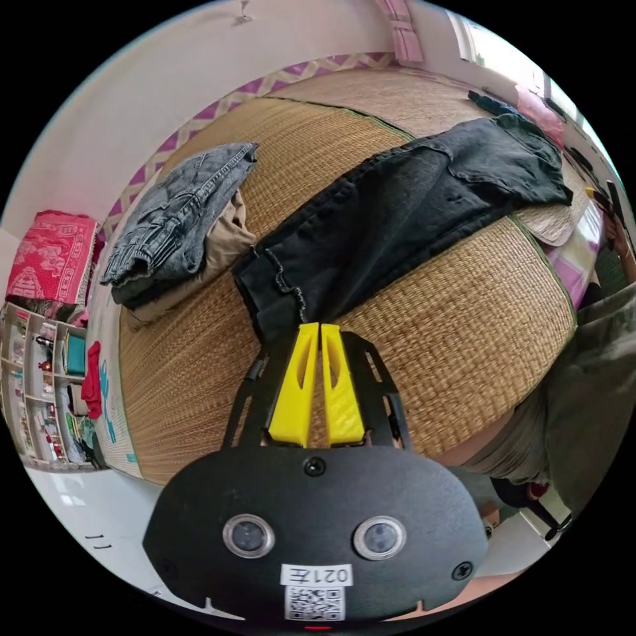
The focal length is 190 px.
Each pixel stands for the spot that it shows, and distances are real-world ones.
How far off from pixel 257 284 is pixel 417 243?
313mm

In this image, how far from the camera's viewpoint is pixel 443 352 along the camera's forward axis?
0.829 ft

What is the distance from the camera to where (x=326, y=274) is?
32.3cm

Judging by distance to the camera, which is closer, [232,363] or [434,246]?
[434,246]

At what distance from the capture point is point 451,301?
263 mm

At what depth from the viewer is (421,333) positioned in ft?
0.884

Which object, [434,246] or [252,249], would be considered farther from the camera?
[252,249]

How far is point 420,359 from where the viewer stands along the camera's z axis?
262 millimetres

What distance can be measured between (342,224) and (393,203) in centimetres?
11.5

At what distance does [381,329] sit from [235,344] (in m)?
0.291

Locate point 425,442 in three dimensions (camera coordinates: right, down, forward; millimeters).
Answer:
(165, 184, 230)

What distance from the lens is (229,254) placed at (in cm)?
38.5

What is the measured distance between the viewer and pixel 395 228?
30.0 centimetres

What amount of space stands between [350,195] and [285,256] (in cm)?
19.5

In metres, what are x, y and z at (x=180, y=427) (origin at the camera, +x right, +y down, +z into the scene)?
(-0.389, 0.286, 0.383)

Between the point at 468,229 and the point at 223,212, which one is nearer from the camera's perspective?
the point at 468,229

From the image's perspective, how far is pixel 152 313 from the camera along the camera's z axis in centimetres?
42.2

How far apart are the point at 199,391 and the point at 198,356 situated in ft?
0.285

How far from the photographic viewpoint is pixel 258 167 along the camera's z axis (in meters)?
0.497

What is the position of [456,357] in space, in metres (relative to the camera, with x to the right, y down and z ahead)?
(0.213, 0.051, 0.244)

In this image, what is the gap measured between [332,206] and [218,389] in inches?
18.41
